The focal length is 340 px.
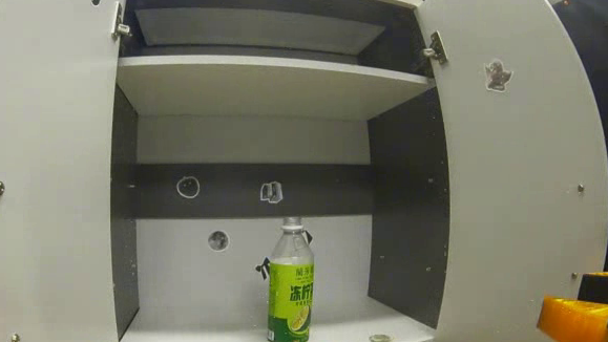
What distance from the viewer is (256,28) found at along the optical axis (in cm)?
56.9

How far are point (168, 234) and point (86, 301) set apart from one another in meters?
0.35

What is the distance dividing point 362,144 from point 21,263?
0.67 meters

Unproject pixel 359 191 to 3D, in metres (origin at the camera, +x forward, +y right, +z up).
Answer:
(0.705, 0.119, -0.047)

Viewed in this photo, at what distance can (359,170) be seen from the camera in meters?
0.71

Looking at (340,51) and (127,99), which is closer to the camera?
(127,99)

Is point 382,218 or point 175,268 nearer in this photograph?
point 175,268

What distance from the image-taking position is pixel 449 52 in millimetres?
443

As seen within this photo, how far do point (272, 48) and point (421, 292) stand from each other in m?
0.59

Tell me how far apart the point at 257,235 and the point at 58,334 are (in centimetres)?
46.8

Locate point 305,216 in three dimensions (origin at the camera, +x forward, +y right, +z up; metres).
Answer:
(0.658, 0.004, -0.101)

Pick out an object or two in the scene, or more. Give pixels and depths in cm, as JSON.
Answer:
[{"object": "small round disc", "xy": [379, 338], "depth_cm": 45.3}]

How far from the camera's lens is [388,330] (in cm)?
48.6

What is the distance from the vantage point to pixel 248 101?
567 mm

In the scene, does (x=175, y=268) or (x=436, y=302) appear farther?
(x=175, y=268)

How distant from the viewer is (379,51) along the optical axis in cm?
63.5

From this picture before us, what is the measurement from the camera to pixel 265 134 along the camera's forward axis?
0.66 metres

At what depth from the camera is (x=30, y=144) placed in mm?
152
